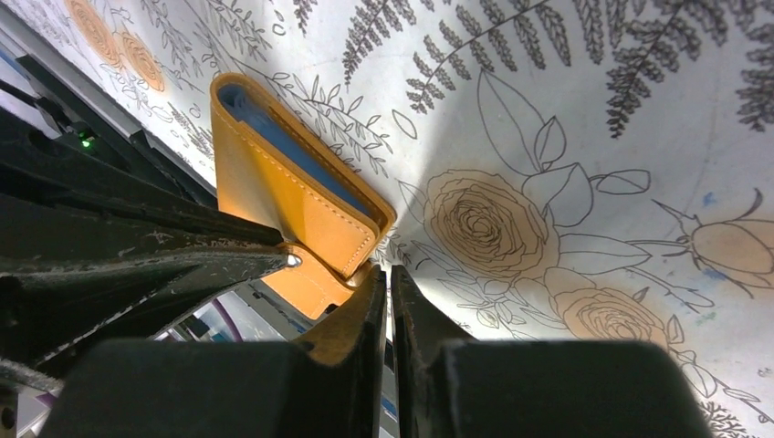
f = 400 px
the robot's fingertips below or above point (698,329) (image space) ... above
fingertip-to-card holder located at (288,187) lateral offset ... 34 millimeters left
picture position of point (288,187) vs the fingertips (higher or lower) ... higher
